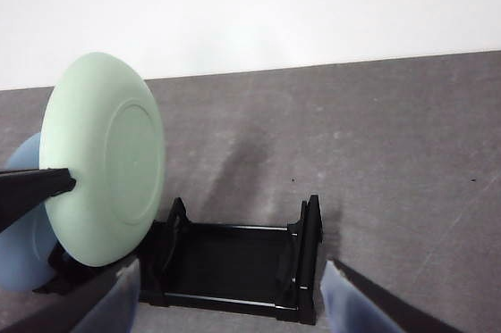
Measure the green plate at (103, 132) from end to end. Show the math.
Real size ~ 19.1 cm
Endpoints: (101, 54), (101, 265)
Size in pixels = 265 - 54 = 211 px
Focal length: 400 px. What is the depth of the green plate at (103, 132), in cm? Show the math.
Depth = focal length * real size / size in pixels = 400 * 19.1 / 211 = 36.2 cm
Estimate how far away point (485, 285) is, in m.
0.416
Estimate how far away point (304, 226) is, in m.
0.430
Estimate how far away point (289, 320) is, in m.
0.437
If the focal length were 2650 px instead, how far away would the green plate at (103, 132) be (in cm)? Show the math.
Depth = focal length * real size / size in pixels = 2650 * 19.1 / 211 = 239.9 cm
